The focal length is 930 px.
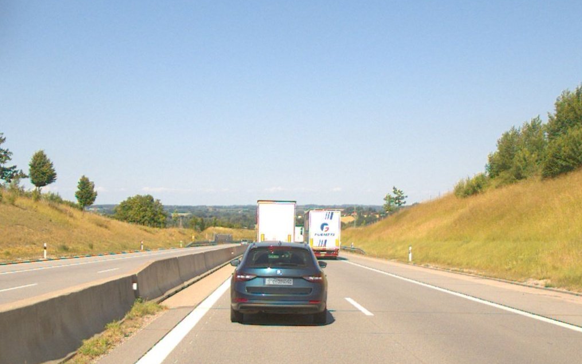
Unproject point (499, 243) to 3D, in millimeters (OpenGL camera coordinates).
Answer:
(12042, -3391, -53220)

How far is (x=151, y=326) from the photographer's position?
1591 cm

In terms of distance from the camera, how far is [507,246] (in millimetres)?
50331

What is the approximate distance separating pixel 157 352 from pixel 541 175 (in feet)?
208

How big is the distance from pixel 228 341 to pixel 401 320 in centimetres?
528

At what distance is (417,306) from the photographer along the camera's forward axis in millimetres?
21890

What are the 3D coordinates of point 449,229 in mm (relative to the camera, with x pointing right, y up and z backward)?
(12811, -3644, -74741)

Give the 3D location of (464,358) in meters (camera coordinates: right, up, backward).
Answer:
(2.31, -2.24, -12.22)

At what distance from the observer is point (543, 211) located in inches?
2101

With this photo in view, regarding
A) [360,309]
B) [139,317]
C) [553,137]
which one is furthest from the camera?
[553,137]

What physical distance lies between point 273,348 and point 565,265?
90.3 feet

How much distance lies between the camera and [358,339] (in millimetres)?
14345

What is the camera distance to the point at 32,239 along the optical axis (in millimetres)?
79060

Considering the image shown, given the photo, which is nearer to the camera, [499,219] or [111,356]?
[111,356]

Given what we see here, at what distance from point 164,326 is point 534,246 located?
33.3 m

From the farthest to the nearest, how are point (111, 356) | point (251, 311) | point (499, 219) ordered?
point (499, 219) → point (251, 311) → point (111, 356)

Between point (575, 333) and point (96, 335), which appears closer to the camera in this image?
point (96, 335)

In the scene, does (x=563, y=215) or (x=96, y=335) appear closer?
(x=96, y=335)

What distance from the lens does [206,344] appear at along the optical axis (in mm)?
13386

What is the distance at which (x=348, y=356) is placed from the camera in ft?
40.3

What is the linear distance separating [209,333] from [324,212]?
60.1 metres

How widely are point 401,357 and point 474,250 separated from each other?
46.2m

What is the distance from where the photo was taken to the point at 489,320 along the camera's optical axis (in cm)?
1835
